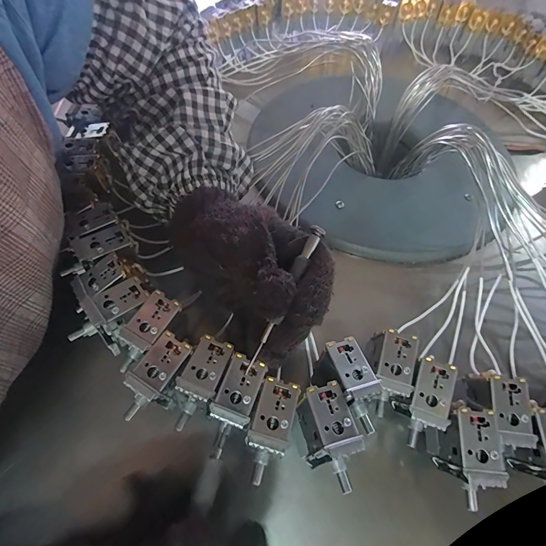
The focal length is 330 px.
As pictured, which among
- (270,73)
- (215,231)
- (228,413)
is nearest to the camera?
(228,413)

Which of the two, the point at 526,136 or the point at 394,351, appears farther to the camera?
the point at 526,136

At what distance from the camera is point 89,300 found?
0.212m

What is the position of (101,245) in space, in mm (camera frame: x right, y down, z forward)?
(-125, -20, 240)

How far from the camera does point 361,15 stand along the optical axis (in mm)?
525

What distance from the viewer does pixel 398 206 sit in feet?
1.146

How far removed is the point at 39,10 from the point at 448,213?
0.367m

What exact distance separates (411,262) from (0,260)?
0.317 metres

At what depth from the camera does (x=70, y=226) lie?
0.250m

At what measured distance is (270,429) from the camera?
0.591 feet

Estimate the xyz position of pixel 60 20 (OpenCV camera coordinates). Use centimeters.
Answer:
(-12.6, -15.1, 19.6)

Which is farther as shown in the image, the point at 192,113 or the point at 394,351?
the point at 192,113

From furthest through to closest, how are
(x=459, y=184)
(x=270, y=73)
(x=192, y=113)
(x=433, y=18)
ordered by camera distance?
(x=433, y=18), (x=270, y=73), (x=459, y=184), (x=192, y=113)

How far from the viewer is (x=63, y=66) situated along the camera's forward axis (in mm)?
219

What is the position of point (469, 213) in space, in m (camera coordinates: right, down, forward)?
(0.209, -0.064, 0.344)

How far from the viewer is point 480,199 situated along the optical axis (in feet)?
1.140

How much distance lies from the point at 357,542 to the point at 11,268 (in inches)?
22.16

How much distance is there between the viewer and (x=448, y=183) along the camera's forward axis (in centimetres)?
36.7

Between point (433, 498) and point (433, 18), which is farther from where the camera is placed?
point (433, 18)

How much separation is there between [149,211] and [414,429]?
9.94 inches

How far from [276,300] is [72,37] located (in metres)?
0.214

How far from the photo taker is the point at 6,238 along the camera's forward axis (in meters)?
0.184

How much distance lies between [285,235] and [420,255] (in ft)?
0.568
